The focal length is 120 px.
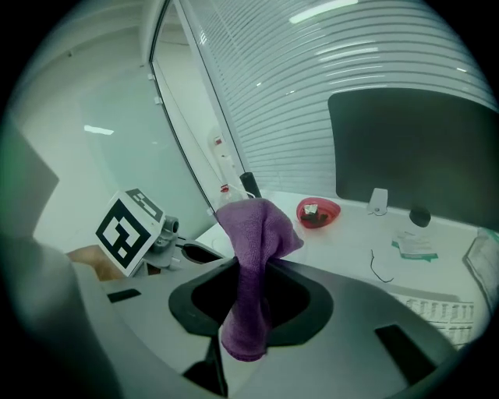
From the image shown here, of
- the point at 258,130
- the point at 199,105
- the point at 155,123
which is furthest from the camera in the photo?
the point at 199,105

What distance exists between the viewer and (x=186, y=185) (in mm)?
1214

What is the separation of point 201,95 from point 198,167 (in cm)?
96.6

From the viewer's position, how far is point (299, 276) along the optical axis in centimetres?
6.3

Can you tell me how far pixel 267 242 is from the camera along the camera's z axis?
101mm

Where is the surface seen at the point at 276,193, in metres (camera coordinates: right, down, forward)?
(0.098, -0.021, 0.436)

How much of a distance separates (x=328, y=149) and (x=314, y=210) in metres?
0.17

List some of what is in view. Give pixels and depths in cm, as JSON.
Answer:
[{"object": "purple cloth", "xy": [253, 232], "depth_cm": 10.1}]

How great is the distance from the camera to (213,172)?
1.51 m

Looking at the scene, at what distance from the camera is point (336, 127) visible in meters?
0.18

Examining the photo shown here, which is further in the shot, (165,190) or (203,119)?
(203,119)

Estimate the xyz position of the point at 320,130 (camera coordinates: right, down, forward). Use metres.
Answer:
(0.183, -0.179, 0.254)

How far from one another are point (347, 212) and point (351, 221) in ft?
0.11

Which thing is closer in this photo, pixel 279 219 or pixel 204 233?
pixel 279 219

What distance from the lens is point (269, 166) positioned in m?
0.44

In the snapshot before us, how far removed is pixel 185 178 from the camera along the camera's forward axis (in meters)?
1.20

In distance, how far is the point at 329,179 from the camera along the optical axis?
0.30m

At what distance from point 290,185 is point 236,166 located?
26.1cm
